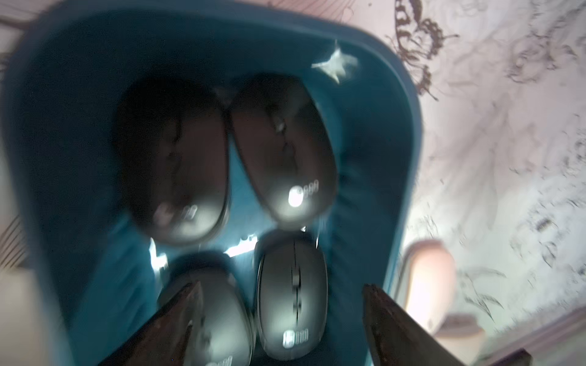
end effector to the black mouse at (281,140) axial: 6 centimetres.
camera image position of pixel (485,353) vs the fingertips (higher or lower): Lower.
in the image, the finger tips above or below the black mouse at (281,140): Below.
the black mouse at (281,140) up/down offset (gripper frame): 5 centimetres up.
